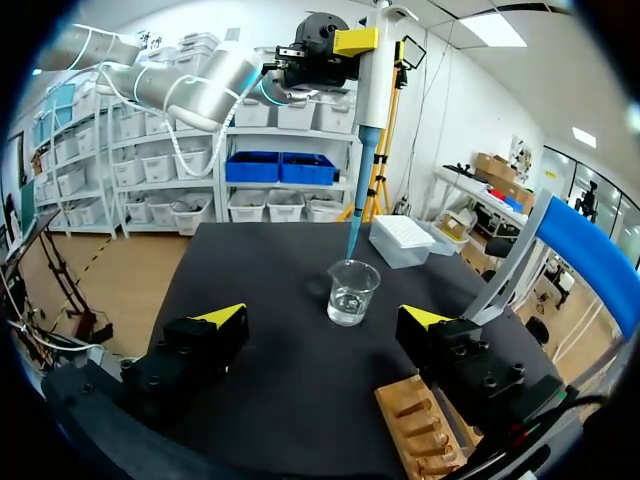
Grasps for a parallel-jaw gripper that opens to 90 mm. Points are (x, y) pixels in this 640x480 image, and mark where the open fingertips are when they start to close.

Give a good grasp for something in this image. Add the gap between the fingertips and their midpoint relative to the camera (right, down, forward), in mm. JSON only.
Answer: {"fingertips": [[320, 281], [380, 298]], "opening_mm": 90, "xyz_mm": [36, 79, 291]}

